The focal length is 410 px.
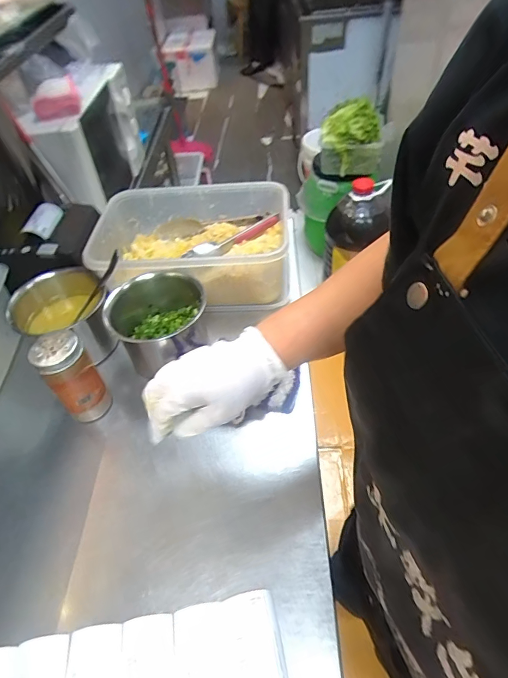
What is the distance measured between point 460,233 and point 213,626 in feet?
1.284

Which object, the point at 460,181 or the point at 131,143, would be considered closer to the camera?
the point at 460,181

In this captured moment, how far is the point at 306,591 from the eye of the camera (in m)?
0.398

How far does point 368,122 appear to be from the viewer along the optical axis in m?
1.443

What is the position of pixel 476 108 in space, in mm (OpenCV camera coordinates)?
(105, -109, 194)

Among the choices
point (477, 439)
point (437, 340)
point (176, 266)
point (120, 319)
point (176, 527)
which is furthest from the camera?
point (120, 319)

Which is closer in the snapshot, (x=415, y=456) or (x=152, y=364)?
(x=415, y=456)

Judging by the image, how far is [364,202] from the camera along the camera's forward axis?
1515mm

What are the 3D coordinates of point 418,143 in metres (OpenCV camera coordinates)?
(0.094, -0.111, 0.234)

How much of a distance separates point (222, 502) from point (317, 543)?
4.43 inches

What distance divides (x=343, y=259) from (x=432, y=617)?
1.478 m

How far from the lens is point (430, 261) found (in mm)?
196

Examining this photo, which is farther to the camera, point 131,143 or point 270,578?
point 131,143

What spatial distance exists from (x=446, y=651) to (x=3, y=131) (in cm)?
91.7

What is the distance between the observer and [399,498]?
19.7 cm

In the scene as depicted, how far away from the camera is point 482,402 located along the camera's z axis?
16.2 cm

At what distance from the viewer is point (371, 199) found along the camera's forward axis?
4.981ft

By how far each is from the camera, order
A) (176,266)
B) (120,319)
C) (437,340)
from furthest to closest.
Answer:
(120,319), (176,266), (437,340)

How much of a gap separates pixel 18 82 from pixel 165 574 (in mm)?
825

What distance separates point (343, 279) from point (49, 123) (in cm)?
80.8

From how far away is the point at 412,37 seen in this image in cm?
144.4

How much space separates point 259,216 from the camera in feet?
2.424

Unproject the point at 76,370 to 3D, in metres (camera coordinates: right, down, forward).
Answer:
(-0.212, 0.038, 0.489)
